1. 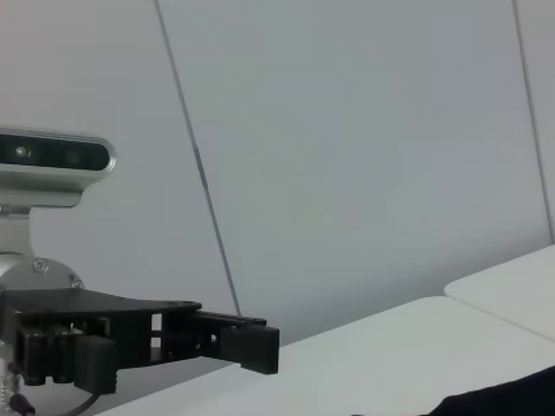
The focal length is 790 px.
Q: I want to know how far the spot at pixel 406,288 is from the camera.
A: 97.2 cm
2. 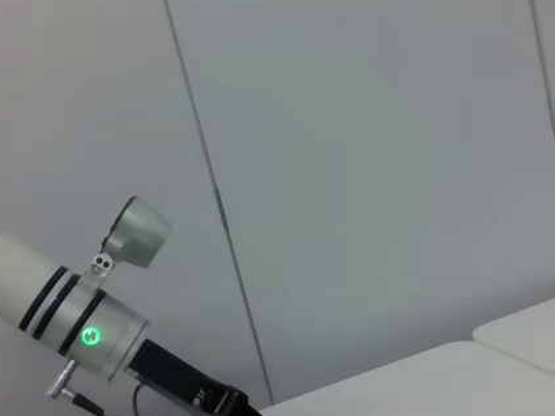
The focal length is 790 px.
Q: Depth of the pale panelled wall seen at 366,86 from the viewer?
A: 87.8 cm
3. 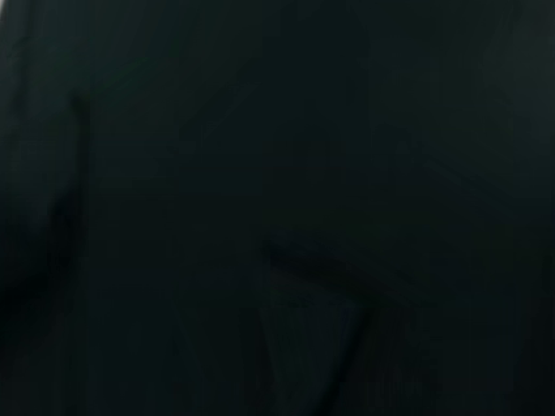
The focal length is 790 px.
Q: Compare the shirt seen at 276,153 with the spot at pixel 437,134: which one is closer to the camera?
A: The spot at pixel 437,134
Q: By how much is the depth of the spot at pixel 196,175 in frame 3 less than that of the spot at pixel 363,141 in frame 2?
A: 50.3 cm
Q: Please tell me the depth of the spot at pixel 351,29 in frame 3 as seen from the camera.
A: 35.2 cm
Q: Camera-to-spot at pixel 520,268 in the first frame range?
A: 91.5 cm
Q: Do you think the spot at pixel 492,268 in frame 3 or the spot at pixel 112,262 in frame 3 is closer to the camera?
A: The spot at pixel 492,268 in frame 3
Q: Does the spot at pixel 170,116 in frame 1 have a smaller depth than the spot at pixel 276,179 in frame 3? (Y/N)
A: N
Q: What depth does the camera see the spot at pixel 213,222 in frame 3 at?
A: 36.5 cm
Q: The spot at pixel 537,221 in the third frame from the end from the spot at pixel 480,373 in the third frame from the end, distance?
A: 36.4 cm
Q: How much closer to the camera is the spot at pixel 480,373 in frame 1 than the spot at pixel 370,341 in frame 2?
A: 24.2 cm
